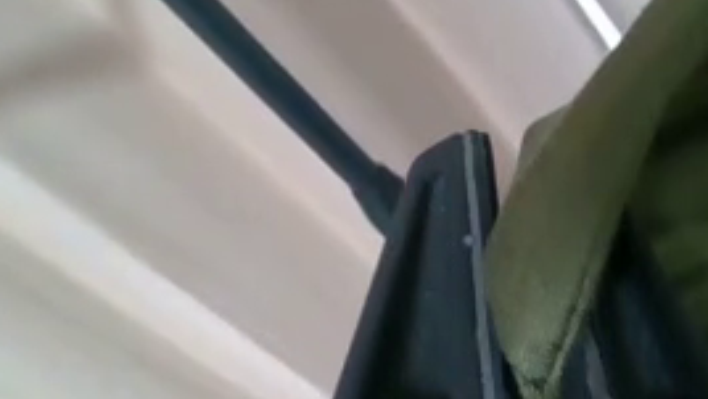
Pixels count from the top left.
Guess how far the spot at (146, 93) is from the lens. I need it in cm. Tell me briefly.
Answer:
The spot at (146, 93) appears at a camera distance of 64cm.
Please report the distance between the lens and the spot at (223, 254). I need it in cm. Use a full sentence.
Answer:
The camera sees the spot at (223, 254) at a depth of 71cm.
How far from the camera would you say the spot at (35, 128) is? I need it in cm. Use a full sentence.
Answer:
The distance between the camera and the spot at (35, 128) comes out to 61cm.
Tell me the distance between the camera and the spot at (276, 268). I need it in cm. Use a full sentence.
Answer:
The z-distance from the camera to the spot at (276, 268) is 74cm.
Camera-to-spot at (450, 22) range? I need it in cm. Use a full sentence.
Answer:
In camera coordinates, the spot at (450, 22) has a depth of 64cm.
